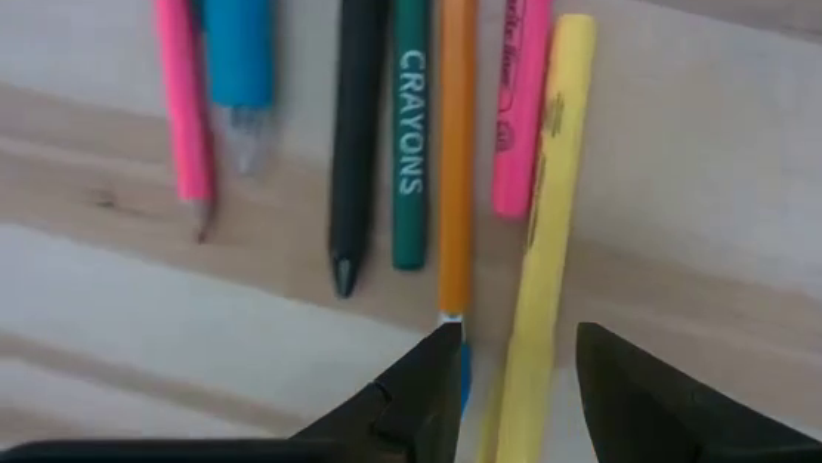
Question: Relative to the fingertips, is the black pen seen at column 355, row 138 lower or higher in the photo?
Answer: The black pen seen at column 355, row 138 is higher in the photo.

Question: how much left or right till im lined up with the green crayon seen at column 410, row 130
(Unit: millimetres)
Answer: 25 mm left to line up with the green crayon seen at column 410, row 130.

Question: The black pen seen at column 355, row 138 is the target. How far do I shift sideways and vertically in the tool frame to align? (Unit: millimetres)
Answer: The alignment correction needed for the black pen seen at column 355, row 138 in the gripper's frame is 38 mm left and 43 mm up.

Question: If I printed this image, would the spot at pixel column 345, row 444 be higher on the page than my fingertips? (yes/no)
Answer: No.

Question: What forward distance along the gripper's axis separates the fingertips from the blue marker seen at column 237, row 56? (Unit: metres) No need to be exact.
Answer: Approximately 0.02 m.

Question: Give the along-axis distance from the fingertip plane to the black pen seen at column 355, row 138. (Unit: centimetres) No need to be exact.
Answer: 2 cm from the fingertips.

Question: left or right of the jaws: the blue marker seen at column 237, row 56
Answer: Left, as far as I can tell.

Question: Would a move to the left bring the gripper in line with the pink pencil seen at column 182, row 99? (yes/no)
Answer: yes

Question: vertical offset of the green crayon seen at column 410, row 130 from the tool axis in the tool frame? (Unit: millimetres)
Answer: The up/down offset of the green crayon seen at column 410, row 130 from the tool axis, in the gripper's own frame, is 45 mm up.

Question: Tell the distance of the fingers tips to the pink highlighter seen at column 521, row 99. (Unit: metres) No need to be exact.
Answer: It measures 0.05 m.

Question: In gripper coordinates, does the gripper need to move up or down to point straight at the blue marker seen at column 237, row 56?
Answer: In the gripper's frame, the vertical direction toward the blue marker seen at column 237, row 56 is up.

